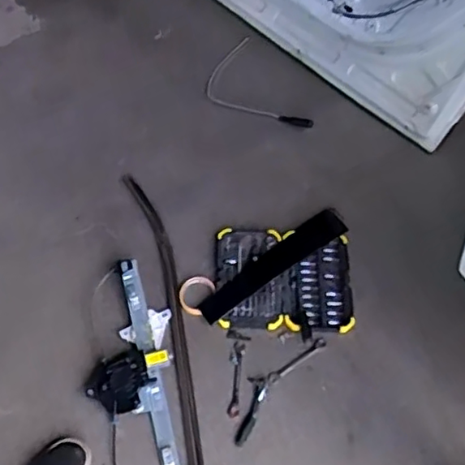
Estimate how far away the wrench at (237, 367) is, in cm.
133.9
